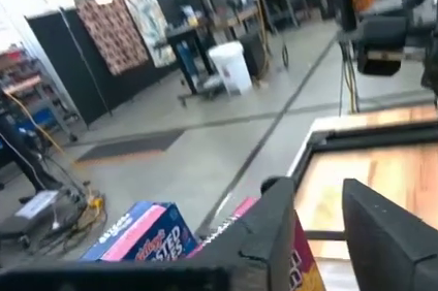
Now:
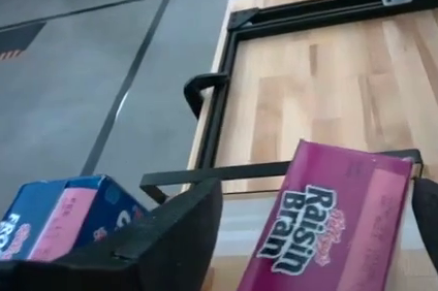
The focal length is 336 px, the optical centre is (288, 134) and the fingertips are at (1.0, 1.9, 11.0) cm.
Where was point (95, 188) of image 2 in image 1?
[165, 207]
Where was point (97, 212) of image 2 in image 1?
[162, 222]
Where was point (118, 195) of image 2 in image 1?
[176, 216]
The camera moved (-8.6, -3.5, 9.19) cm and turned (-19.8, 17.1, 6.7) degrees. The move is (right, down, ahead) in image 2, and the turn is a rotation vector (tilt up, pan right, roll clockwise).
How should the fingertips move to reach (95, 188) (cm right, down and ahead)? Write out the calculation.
In image 1: (165, 207)
Lens distortion: small
Without the rotation = (165, 207) rotated by (19.8, -17.1, -6.7) degrees = (42, 114)
Parallax in y = 114 - 188 = -74 px
Pixels from centre = 114 - 134 = -20 px
Depth = (focal length * move down - pixels from centre * move ahead) / parallax = (336 * (-3.5) - (-20) * 9.19) / (-74) = (-1176 - (-183.8)) / (-74) = -992.2 / (-74) = 13.4 cm
Right of the camera = (x - centre x) * depth / focal length = (95 - 288) * 13.4 / 336 = -7.7 cm
Down from the camera = (y - centre y) * depth / focal length = (188 - 134) * 13.4 / 336 = 2.2 cm
From the fingertips = (right, down, depth) - fingertips = (-7.7, 2.2, 13.4) - (1.0, 1.9, 11.0) = (-8.7, 0.3, 2.4) cm
Between the fingers? no
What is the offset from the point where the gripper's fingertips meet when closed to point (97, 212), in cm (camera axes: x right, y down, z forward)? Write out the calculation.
In image 1: (162, 222)
Lens distortion: small
Without the rotation = (162, 222) rotated by (19.8, -17.1, -6.7) degrees = (43, 130)
Parallax in y = 130 - 212 = -82 px
Pixels from centre = 130 - 134 = -4 px
Depth = (focal length * move down - pixels from centre * move ahead) / parallax = (336 * (-3.5) - (-4) * 9.19) / (-82) = (-1176 - (-36.76)) / (-82) = -1139.24 / (-82) = 13.9 cm
Right of the camera = (x - centre x) * depth / focal length = (97 - 288) * 13.9 / 336 = -7.9 cm
Down from the camera = (y - centre y) * depth / focal length = (212 - 134) * 13.9 / 336 = 3.2 cm
From the fingertips = (right, down, depth) - fingertips = (-7.9, 3.2, 13.9) - (1.0, 1.9, 11.0) = (-8.9, 1.3, 2.9) cm
Between the fingers? no
